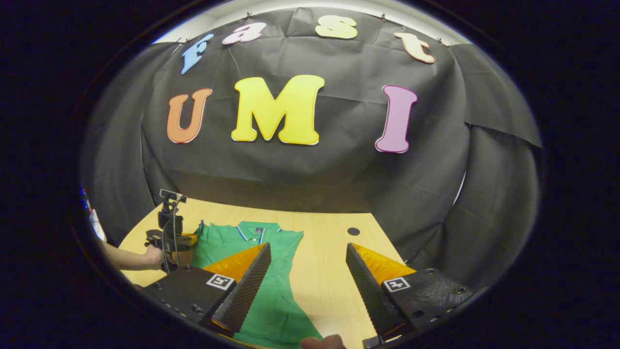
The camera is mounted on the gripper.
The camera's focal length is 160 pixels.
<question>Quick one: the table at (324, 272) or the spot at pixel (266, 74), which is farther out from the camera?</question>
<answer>I'd go with the spot at pixel (266, 74).</answer>
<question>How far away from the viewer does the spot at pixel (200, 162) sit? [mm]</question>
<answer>555 mm from the camera.</answer>
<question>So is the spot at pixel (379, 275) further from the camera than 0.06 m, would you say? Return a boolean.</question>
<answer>True</answer>
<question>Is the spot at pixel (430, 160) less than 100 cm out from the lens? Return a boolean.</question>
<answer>True</answer>
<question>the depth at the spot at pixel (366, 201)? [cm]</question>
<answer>Its depth is about 66.8 cm.</answer>
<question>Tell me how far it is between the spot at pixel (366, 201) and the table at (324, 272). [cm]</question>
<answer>Roughly 41.3 cm.</answer>
